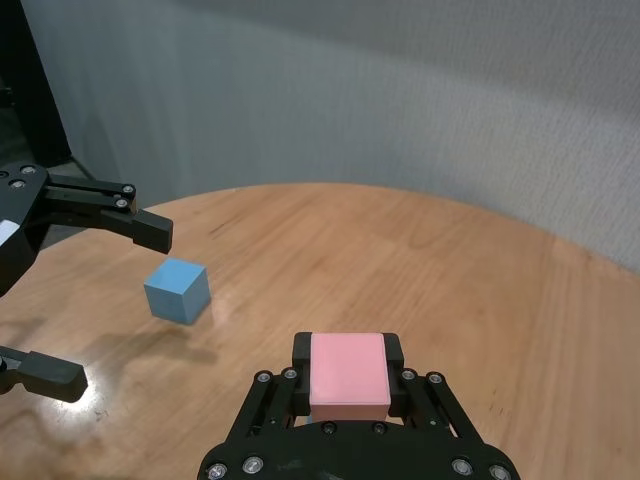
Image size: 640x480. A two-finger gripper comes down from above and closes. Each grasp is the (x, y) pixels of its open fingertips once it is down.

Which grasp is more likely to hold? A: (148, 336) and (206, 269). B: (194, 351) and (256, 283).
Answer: A

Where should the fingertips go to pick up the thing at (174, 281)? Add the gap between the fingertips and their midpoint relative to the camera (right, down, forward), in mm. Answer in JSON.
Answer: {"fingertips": [[118, 313], [233, 278]], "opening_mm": 81, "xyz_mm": [-101, 38, 283]}

